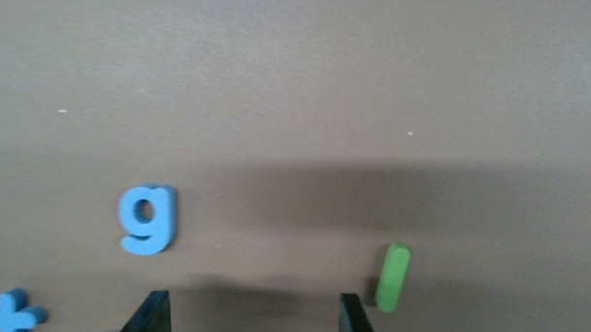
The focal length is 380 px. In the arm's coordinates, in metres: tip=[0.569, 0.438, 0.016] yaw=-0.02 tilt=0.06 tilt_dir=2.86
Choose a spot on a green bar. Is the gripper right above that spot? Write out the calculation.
Green bar: at (397, 258)
Spot straight below the gripper: (261, 289)
Gap right in the image ≈ 0.065 m
Gap up in the image ≈ 0.017 m
Image right, in the arm's axes = (cos(yaw), sin(yaw)) = (cos(-0.02), sin(-0.02)) = (1.000, -0.020)
Image up, in the arm's axes = (-sin(yaw), cos(yaw)) = (0.020, 1.000)
Move = gap right × image right + gap up × image up = 0.065 × (1.000, -0.020) + 0.017 × (0.020, 1.000) = (0.065, 0.016) m
New position = tip + move = (0.569, 0.438) + (0.065, 0.016) = (0.634, 0.454) m
Distance to move = √(0.065² + 0.016²) = 0.067 m
Lined up (within 0.02 m)? 0.067 ≥ 0.02, so no
